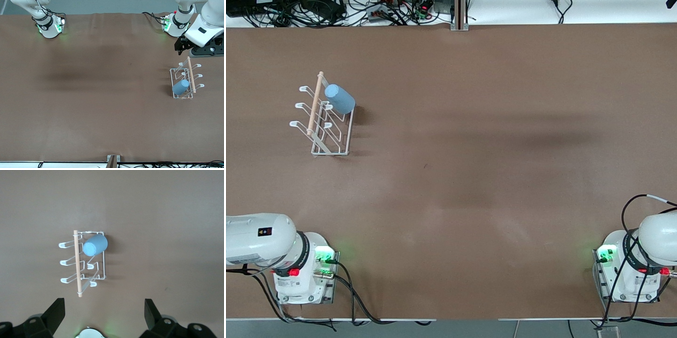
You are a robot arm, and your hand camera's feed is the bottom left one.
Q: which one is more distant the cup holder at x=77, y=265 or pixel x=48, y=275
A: Pixel x=48, y=275.
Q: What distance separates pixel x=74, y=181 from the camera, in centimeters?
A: 59.9 cm.
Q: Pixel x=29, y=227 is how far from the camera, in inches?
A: 26.5 in.
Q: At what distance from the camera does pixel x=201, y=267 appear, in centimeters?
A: 60.7 cm.
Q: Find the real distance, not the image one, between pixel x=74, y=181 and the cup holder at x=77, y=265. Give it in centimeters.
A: 38.3 cm.
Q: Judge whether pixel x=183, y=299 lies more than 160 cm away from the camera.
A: No.
